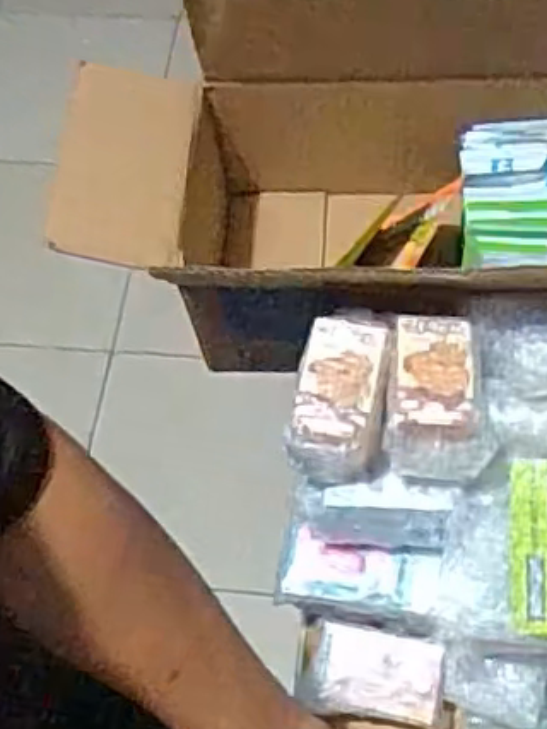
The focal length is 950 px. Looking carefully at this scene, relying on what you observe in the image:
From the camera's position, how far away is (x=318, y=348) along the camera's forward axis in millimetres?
590

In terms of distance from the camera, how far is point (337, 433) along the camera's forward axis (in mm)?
561

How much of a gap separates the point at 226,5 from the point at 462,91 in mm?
187

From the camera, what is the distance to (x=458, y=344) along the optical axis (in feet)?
1.919

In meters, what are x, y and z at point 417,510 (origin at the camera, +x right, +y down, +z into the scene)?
(0.090, 0.091, 0.583)

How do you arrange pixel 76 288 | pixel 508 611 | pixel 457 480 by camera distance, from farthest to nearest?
1. pixel 76 288
2. pixel 457 480
3. pixel 508 611

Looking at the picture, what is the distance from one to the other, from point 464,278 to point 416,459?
0.368ft

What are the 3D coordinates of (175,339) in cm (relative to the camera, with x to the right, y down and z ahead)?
(-16.4, -4.1, 163.0)

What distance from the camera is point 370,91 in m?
0.741

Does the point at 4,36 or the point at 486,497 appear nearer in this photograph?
the point at 486,497

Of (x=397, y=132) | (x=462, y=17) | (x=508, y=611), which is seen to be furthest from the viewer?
(x=397, y=132)

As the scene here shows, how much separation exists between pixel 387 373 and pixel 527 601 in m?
0.157

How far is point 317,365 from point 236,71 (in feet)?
0.924

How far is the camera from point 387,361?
58.1 centimetres

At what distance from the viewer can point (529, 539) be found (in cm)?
55.8

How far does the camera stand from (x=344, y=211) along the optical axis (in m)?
0.845

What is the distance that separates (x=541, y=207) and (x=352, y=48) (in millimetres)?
184

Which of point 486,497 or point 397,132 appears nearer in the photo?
point 486,497

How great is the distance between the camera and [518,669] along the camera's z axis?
561 mm

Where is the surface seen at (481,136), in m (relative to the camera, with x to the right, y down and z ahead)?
(0.164, -0.179, 0.748)

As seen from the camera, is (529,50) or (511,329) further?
(529,50)

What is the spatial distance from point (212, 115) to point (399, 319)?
0.286m

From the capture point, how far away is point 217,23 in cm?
71.9
